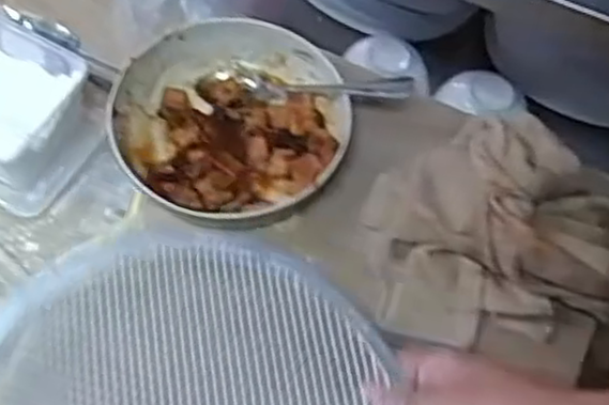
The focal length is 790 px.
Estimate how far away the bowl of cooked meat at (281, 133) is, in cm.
68.3
